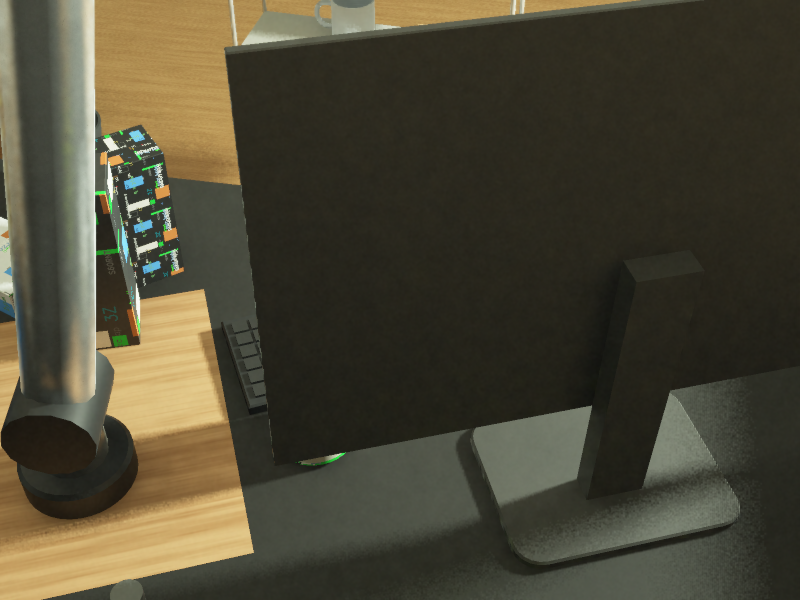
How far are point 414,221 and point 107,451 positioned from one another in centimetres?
41.8

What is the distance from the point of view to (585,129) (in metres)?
0.672

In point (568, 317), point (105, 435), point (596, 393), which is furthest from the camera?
point (105, 435)

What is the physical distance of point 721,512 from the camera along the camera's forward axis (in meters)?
0.923

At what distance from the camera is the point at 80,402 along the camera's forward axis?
2.811ft

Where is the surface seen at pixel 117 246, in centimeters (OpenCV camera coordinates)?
(-27.7, -5.2, 99.1)

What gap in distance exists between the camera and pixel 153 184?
1.076 meters

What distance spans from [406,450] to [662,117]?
43.9 centimetres

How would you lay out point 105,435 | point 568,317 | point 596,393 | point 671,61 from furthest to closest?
point 105,435 > point 596,393 > point 568,317 > point 671,61

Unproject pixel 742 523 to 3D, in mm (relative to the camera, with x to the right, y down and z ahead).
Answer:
(313, 205, 926)

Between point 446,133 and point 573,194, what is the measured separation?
0.116 metres

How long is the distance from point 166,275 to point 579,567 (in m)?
0.569

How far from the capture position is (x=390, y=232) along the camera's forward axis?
0.691 meters

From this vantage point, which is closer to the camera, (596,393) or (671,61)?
(671,61)

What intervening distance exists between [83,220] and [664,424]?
1.924 feet

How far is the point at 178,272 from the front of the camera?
1.168m

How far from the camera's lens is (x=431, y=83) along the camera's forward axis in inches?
24.35

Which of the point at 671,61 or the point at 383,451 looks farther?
the point at 383,451

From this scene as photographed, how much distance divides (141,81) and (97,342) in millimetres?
2177

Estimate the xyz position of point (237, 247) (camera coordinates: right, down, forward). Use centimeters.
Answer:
(-19.3, -6.2, 120.4)

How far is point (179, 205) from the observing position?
126.2 centimetres

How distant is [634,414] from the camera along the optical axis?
859 mm
